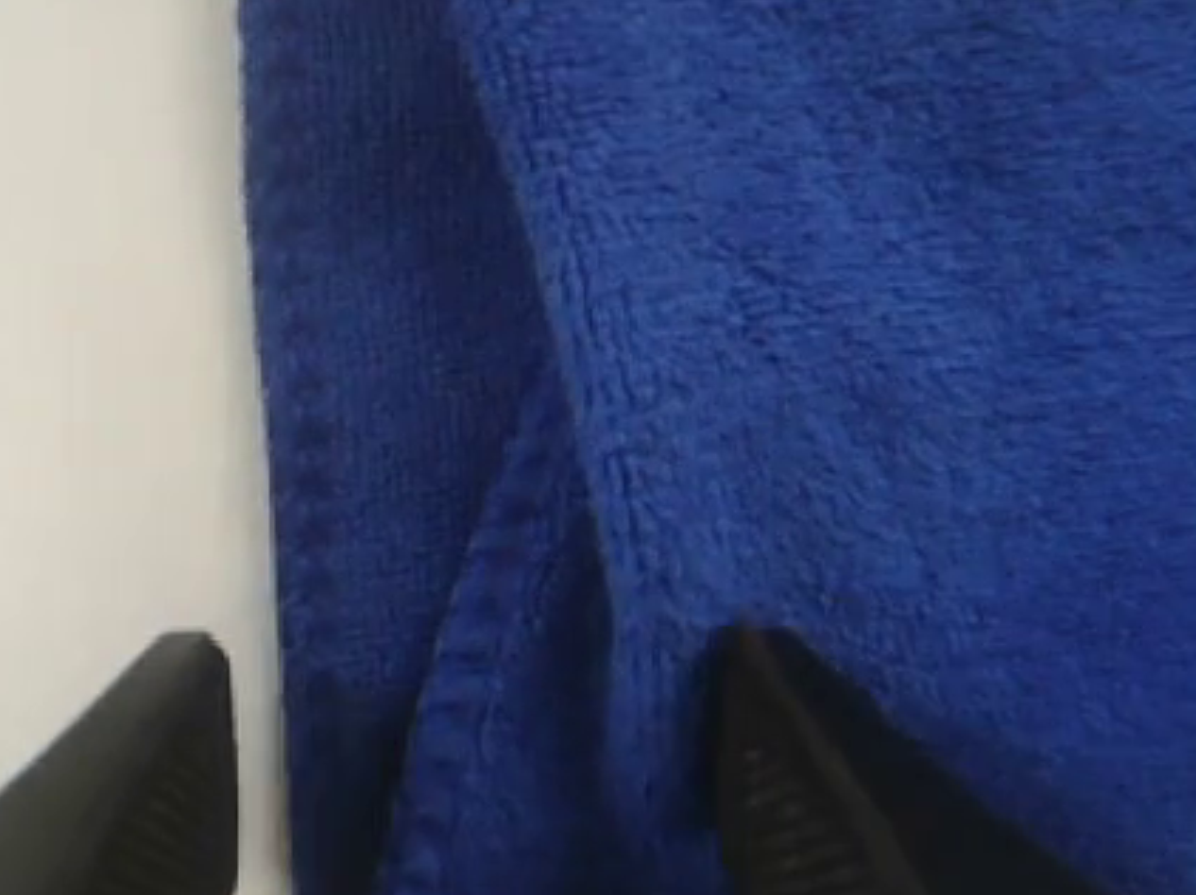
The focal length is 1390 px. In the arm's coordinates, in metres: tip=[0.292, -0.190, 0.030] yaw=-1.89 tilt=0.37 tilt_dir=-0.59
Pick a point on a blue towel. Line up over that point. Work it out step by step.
Blue towel: pixel (811, 160)
Going straight down, the gripper lands at: (475, 730)
Error right in the picture ~ 0.031 m
Error up in the picture ~ 0.050 m
Picture right, in the arm's axes = (cos(yaw), sin(yaw)) = (cos(-1.89), sin(-1.89)) = (-0.314, -0.949)
Picture up, in the arm's axes = (-sin(yaw), cos(yaw)) = (0.949, -0.314)
Move = error right * picture right + error up * picture up = 0.031 * (-0.314, -0.949) + 0.050 * (0.949, -0.314) = (0.038, -0.045) m
Goal = tip + move = (0.292, -0.190) + (0.038, -0.045) = (0.330, -0.235) m
Distance to move = sqrt(0.038**2 + (-0.045)**2) = 0.059 m
Lined up to begin with (within 0.02 m)? 0.059 >= 0.02, so no
